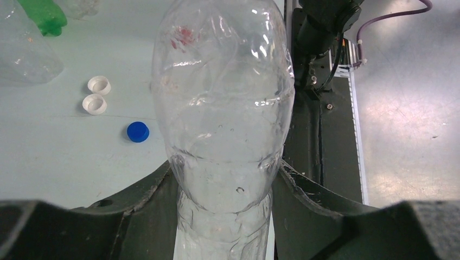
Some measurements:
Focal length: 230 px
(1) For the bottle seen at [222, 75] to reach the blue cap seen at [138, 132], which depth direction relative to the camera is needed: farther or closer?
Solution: farther
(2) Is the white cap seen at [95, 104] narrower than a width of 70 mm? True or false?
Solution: true
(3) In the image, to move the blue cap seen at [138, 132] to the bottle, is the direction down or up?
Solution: up
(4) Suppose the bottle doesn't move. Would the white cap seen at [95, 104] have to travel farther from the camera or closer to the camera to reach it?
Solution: closer
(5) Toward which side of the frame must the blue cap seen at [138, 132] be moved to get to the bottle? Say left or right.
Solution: right
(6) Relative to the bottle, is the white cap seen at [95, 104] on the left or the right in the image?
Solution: left
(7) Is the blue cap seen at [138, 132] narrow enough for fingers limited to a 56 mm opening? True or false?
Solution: true
